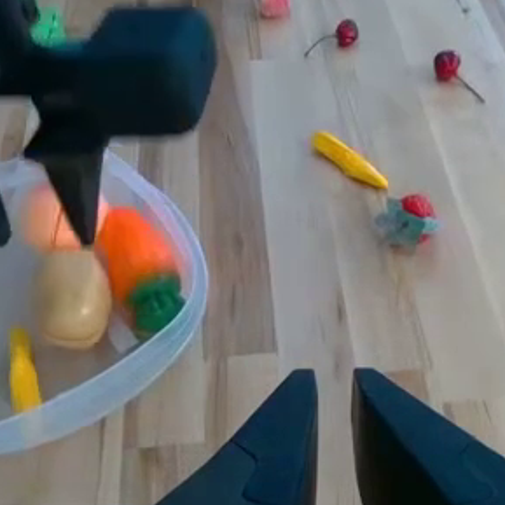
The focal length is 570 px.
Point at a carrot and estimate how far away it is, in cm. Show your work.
Position in the image: (133, 247)
Edges: (108, 280), (174, 256)
Size in pixels = √((174 - 108)² + (280 - 256)²) = 70 px
True size ≈ 4.0 cm
Distance = focal length × true size / size in pixels = 570 × 4.0 / 70 = 32.6 cm
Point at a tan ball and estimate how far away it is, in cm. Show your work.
Position in the image: (72, 282)
Edges: (73, 250), (73, 348)
Size in pixels = 348 - 250 = 98 px
True size ≈ 5.8 cm
Distance = focal length × true size / size in pixels = 570 × 5.8 / 98 = 33.7 cm
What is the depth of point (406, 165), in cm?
41.7
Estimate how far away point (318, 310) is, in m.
0.349
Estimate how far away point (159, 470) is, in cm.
29.6
